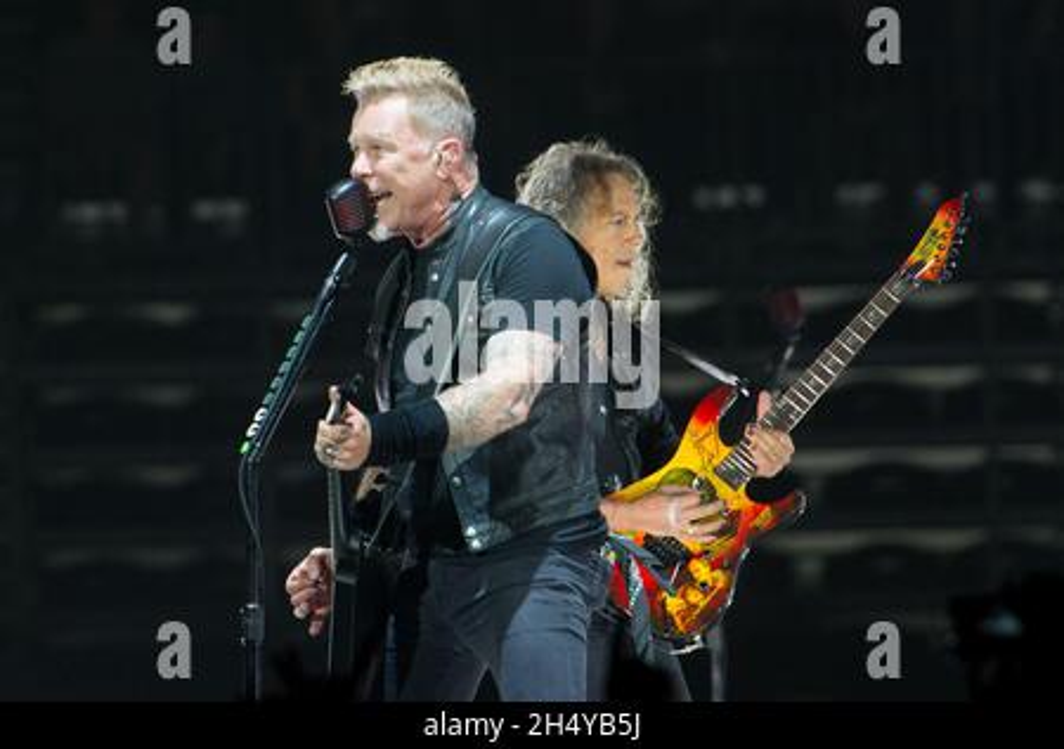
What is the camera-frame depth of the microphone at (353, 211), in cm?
678.1
